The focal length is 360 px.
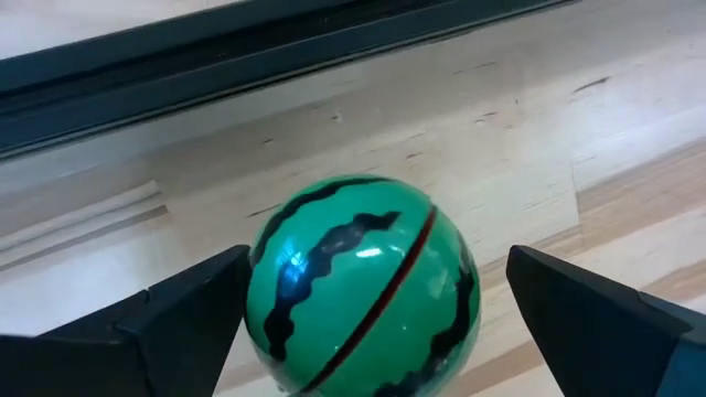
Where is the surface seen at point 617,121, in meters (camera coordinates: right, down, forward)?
(0.103, -0.032, 0.139)

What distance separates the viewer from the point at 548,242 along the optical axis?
5.60 inches

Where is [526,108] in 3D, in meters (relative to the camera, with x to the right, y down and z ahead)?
(0.063, -0.034, 0.131)

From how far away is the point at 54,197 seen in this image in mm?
106

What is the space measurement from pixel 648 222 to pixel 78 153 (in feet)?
0.70

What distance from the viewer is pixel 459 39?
0.12 m

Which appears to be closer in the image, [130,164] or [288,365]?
[288,365]

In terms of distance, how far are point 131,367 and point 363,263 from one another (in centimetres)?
4.5

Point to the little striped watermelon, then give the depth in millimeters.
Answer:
[363,286], 78 millimeters

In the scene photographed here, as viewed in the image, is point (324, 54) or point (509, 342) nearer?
point (324, 54)

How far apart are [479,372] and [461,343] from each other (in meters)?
0.07

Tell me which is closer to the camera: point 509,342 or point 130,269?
point 130,269

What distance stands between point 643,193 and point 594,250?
0.03m

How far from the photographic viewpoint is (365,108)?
11.9 centimetres

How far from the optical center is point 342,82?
116mm

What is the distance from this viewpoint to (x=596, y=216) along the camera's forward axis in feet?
0.47

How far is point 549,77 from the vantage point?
0.427 ft

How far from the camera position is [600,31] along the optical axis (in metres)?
0.13
